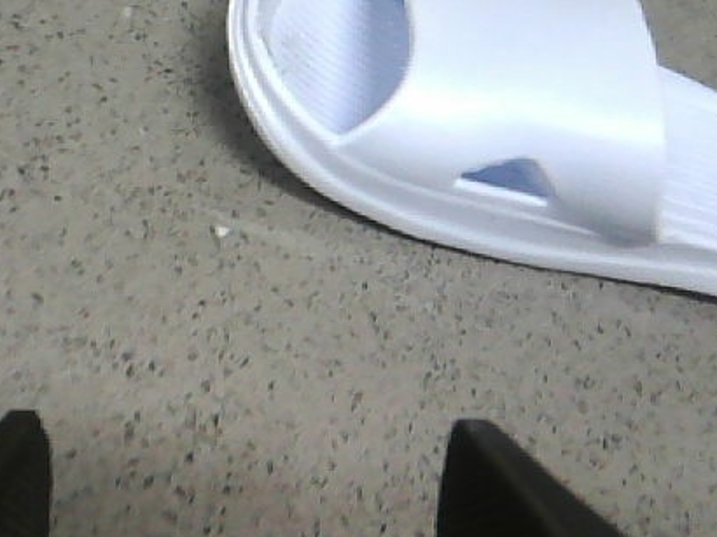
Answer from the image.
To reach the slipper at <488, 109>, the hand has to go right.
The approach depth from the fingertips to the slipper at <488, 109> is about 0.140 metres.
